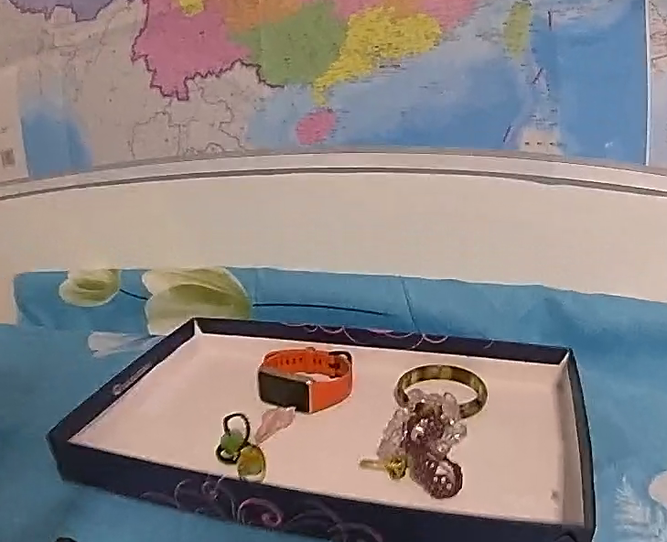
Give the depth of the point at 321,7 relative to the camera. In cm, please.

44.8 cm

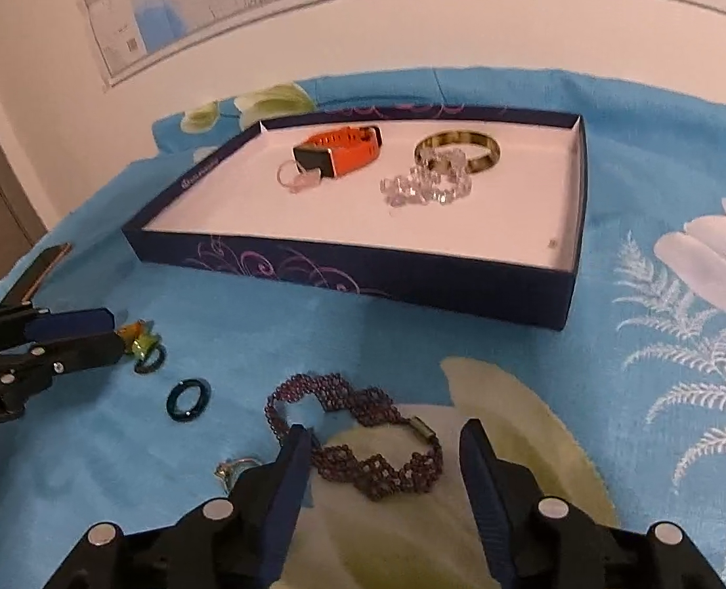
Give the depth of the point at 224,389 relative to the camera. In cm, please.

17.0 cm

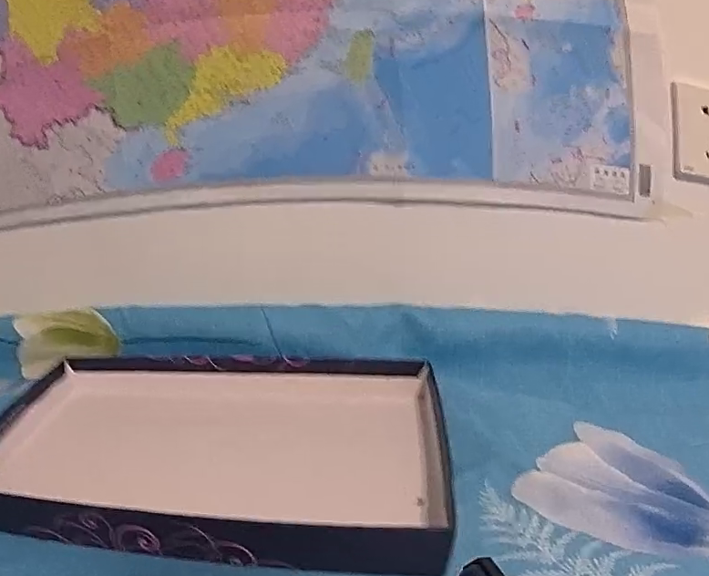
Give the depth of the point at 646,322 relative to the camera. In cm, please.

48.5 cm

